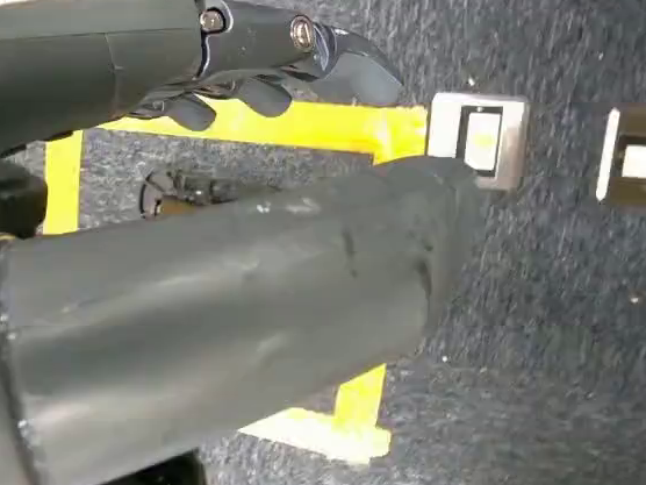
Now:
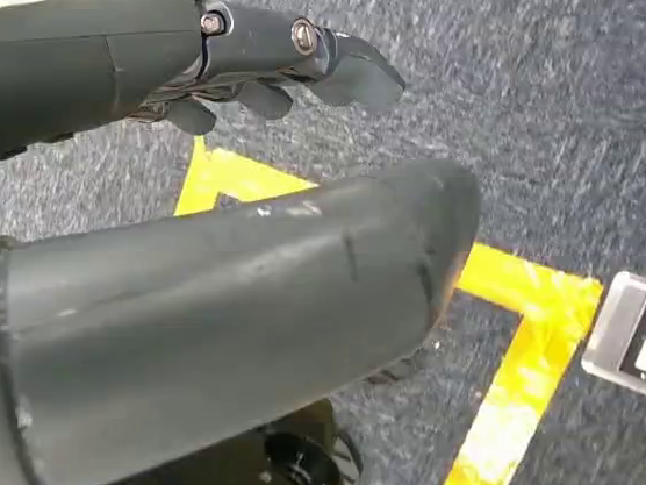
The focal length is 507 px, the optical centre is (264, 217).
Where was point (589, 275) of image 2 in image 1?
[414, 104]
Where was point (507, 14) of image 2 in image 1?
out of view
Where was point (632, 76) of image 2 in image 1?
out of view
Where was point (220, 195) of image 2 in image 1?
hidden
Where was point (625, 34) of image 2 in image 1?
out of view
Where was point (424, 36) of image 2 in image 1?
out of view
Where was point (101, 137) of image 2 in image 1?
out of view
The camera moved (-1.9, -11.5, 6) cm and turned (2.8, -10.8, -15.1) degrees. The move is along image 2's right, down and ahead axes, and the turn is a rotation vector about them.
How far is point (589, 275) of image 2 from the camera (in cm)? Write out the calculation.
Match in image 1: (414, 104)
Lens distortion: small
With the camera's turn undone = (414, 104) rotated by (-2.8, 10.8, 15.1) degrees = (546, 180)
Shift in y = 180 - 275 = -95 px
Pixels from centre = 180 - 217 = -37 px
Depth = (focal length * move down - pixels from centre * move ahead) / shift = (507 * (-11.5) - (-37) * 6) / (-95) = (-5830.5 - (-222)) / (-95) = -5608.5 / (-95) = 59.0 cm
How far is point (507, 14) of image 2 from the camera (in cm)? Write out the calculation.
Match in image 1: out of view, so can't triangulate
Depth: about 62.6 cm
